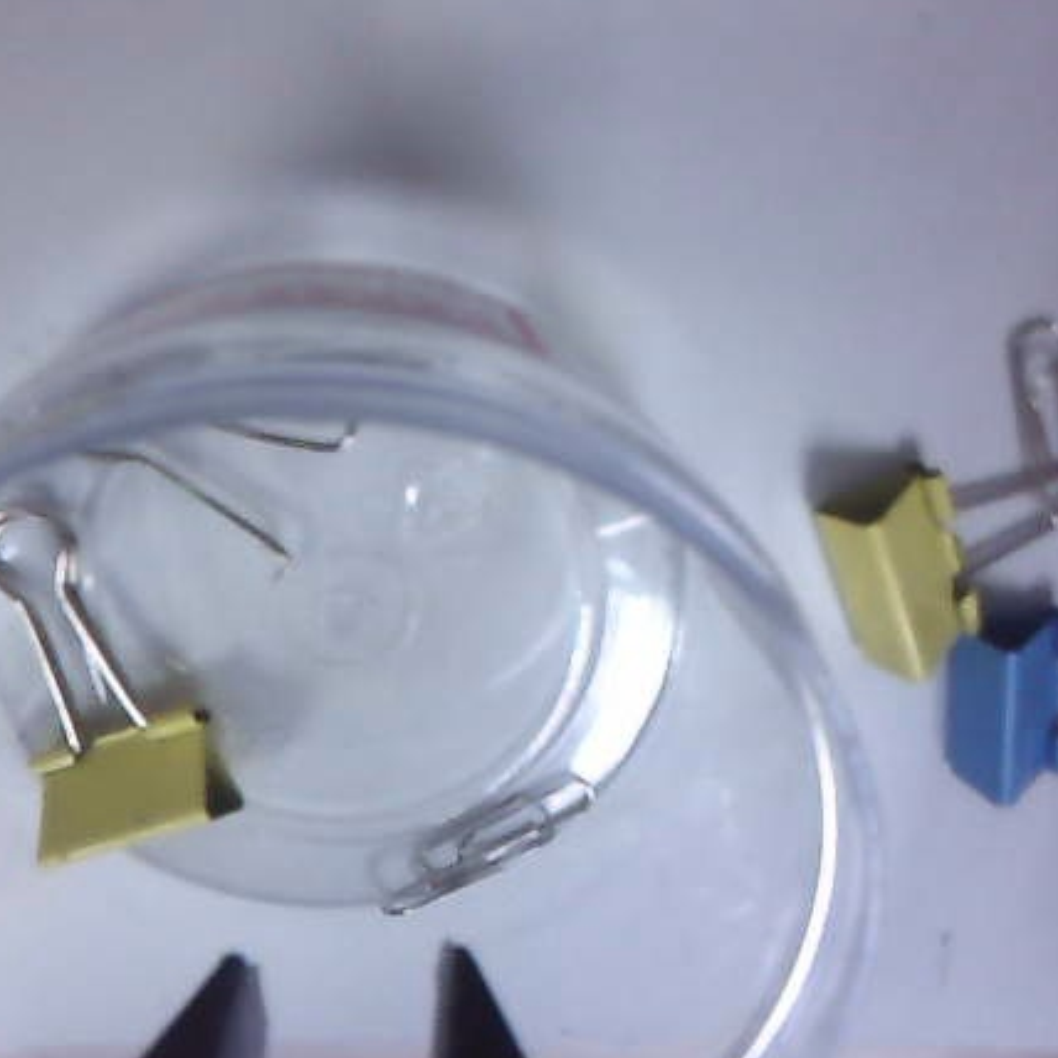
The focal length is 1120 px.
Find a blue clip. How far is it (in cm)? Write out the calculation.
Location: (1012, 678)
Edge pixels: (1004, 804), (1018, 620)
Size in the image = sqrt((1018 - 1004)^2 + (804 - 620)^2) = 185 px
Real size: about 2.7 cm
Depth = focal length * real size / size in the image = 1120 * 2.7 / 185 = 16.3 cm
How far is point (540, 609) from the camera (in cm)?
15.7
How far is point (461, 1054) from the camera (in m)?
0.08
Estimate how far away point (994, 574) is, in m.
0.16
